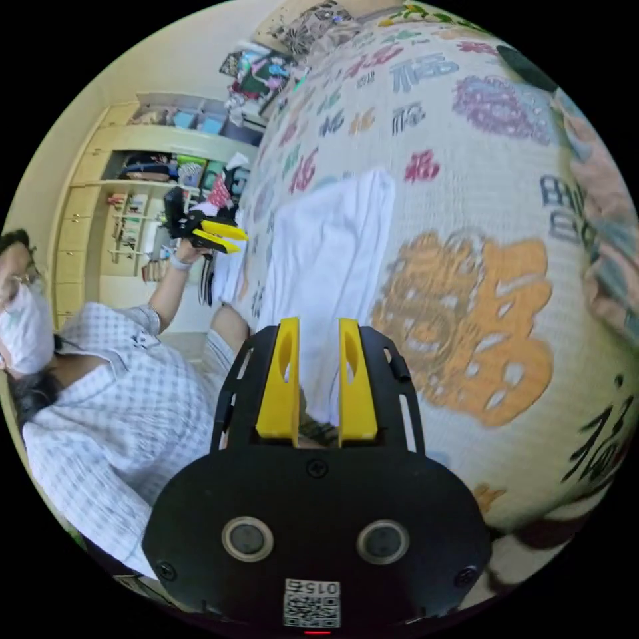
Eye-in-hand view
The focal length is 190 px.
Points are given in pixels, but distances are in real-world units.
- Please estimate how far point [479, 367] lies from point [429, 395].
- Just about 5.1cm.
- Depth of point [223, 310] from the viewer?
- It's roughly 67.1cm from the lens.
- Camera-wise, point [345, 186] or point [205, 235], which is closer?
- Closer: point [345, 186]
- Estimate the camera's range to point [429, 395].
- About 14.4cm.
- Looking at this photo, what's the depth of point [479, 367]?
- 11.2cm, roughly.
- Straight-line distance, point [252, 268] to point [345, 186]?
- Approximately 38.7cm.
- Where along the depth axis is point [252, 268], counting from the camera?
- I'd estimate 53.4cm.
